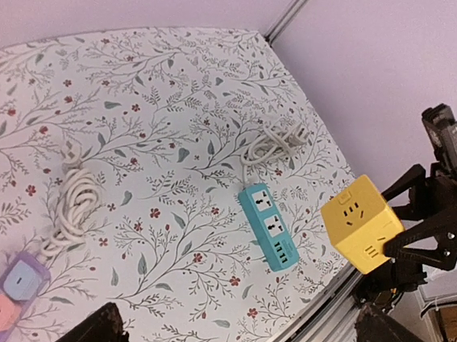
**During a left-to-right gripper sweep in the camera's view, is the yellow cube adapter reached after or before the gripper's present spot?**
after

**If you walked around to the far side and faced the camera, would the teal power strip near x=261, y=211 be on your right or left relative to the purple power strip near x=14, y=293?**
left

**If a cloth were dragged sideways across the view toward the left, which would be the final one it met, the purple power strip near x=14, y=293 or the yellow cube adapter?**
the purple power strip

**With y measured upward from the image's bottom edge, which of the teal power strip near x=261, y=211 or the purple power strip near x=14, y=293 comes first when sorting by y ascending?**
the purple power strip

